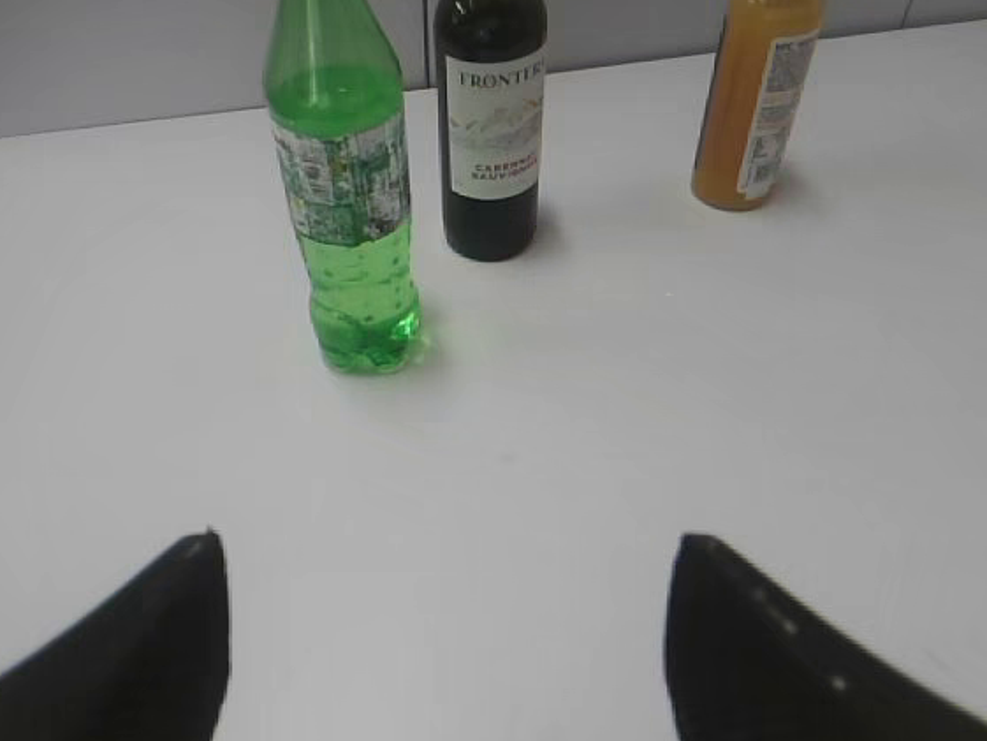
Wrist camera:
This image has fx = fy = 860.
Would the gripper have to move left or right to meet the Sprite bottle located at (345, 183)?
left

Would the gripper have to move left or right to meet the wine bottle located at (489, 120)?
right

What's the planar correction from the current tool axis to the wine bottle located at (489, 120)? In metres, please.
right: 0.028 m and up: 0.034 m

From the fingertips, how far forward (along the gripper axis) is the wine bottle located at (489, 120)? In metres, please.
0.392 m

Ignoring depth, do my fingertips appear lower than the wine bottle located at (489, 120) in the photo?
yes

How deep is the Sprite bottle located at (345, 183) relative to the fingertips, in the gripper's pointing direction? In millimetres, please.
296 mm

